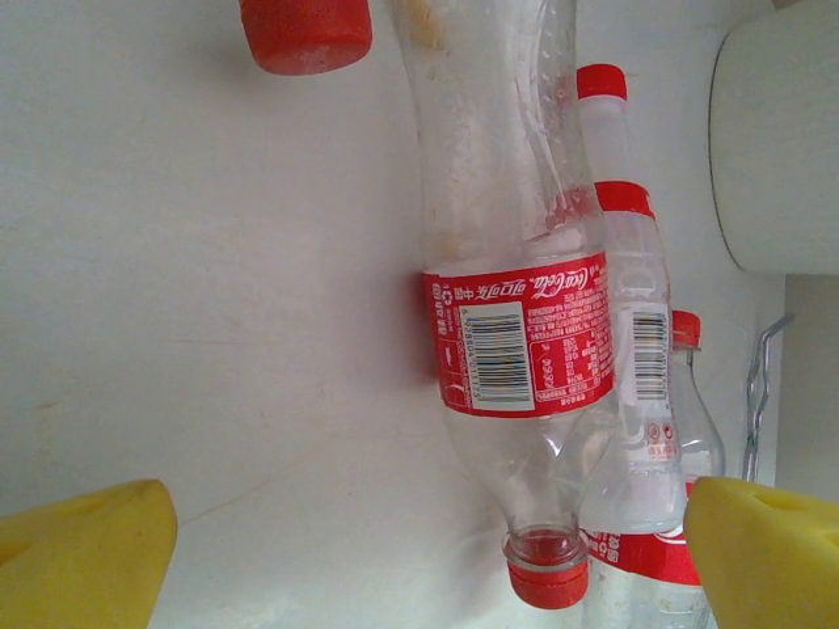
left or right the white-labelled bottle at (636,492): Right
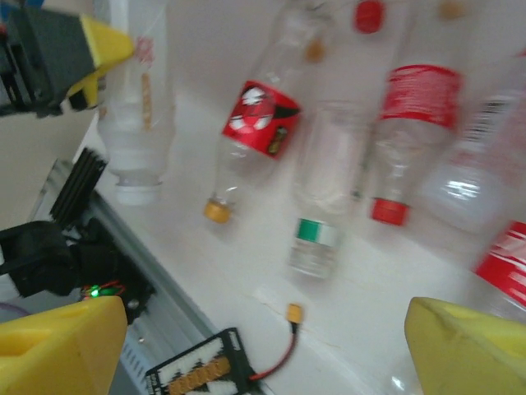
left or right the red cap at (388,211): Right
